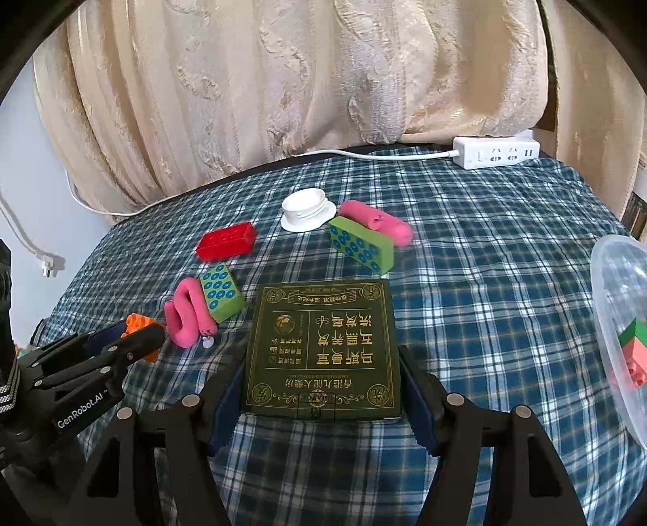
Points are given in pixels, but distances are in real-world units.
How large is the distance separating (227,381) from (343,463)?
81 millimetres

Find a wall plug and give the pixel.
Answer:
(51, 265)

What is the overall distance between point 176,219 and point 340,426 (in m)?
0.449

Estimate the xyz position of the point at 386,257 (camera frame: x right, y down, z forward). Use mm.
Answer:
(47, -21, 186)

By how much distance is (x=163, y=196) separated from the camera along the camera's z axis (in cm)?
52.3

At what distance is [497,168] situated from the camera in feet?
0.939

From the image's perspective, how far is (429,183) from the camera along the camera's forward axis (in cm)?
28.1

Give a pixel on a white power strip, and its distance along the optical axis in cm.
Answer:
(495,152), 27.2 cm

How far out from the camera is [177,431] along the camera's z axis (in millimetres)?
56

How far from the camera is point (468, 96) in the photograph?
0.271 meters

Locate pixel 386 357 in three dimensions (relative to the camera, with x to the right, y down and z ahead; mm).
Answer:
(25, 29, 96)

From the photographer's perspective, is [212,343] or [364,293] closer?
[364,293]

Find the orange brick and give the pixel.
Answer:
(138, 323)

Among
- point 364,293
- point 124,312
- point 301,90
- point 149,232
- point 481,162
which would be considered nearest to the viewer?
point 364,293

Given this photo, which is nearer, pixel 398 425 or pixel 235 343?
pixel 398 425

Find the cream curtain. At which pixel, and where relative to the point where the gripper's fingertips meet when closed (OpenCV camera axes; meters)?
(303, 81), offset (-0.037, -0.377, 0.185)

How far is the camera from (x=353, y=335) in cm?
10.2

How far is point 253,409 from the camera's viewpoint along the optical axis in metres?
0.089

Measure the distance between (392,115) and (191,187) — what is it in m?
0.469

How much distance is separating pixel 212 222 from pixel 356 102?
0.938 ft

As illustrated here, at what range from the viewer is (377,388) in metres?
0.089

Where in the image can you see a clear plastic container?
(621,324)
